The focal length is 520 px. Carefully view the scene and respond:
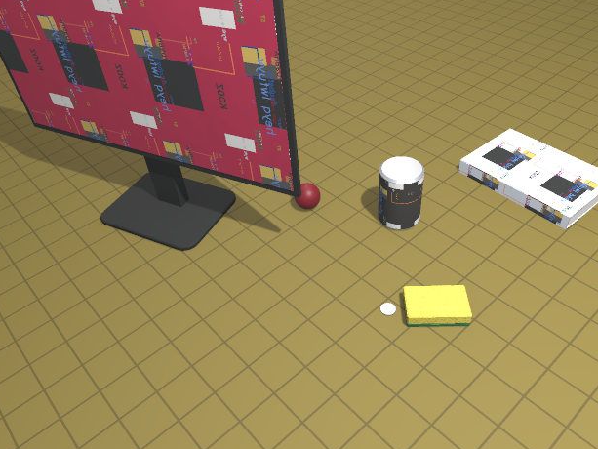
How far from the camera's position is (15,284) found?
894mm

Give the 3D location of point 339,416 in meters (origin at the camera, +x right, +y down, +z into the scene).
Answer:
(0.053, 0.247, 0.675)

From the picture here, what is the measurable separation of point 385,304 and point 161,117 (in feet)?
1.51

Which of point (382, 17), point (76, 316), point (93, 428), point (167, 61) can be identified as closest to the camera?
point (93, 428)

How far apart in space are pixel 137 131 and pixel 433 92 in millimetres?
716

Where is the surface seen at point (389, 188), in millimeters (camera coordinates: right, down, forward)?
(149, -58, 860)

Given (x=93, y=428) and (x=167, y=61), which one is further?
(x=167, y=61)

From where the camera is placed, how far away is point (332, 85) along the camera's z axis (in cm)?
131.8

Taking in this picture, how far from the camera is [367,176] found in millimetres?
1037

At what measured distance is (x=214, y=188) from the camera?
102.9cm

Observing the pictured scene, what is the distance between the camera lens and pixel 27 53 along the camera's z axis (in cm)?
89.4

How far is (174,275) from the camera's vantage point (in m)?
0.88

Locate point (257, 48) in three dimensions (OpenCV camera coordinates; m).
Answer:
(-0.053, -0.224, 0.667)

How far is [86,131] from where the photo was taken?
0.96m

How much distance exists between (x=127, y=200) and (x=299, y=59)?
673mm

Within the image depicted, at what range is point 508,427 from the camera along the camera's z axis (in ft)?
2.12

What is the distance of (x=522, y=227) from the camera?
0.90 metres

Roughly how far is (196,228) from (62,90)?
332 millimetres

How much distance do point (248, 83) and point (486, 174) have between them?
0.50 meters

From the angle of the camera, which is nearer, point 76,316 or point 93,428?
point 93,428

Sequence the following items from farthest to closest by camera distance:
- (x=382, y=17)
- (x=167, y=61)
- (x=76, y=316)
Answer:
(x=382, y=17) > (x=76, y=316) > (x=167, y=61)

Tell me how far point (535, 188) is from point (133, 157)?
815 millimetres
